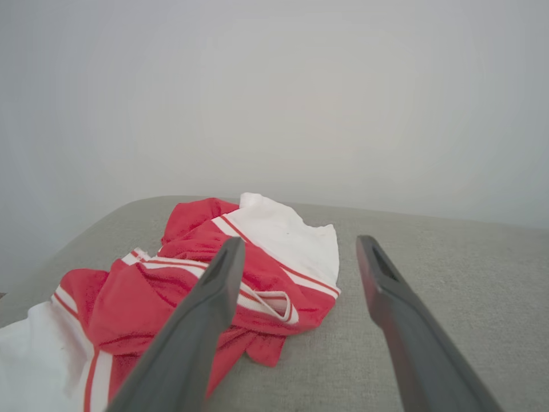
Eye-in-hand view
Q: Checking: how far is pixel 36,248 from my camera right now?
a) 0.370m
b) 0.758m
c) 0.530m
A: b
Q: Give me the depth of pixel 275,147.
a) 0.896m
b) 0.546m
A: b
Q: Straight-line distance, pixel 337,25 to the garment at pixel 293,246?
a) 0.166m
b) 0.363m
A: b
Q: Find the depth of the garment at pixel 293,246.
a) 0.316m
b) 0.212m
A: a
Q: Let me know the depth of pixel 421,185.
a) 0.299m
b) 0.540m
c) 0.166m
d) 0.974m
A: b
Q: how far is it pixel 275,147 to pixel 528,391
a) 0.479m
b) 0.851m
A: a
Q: What's farther from the viewpoint: pixel 442,52 or pixel 528,391?
a) pixel 528,391
b) pixel 442,52
A: b
Q: What distance is pixel 429,331 from the camera at?
a) 0.038m
b) 0.062m
A: b
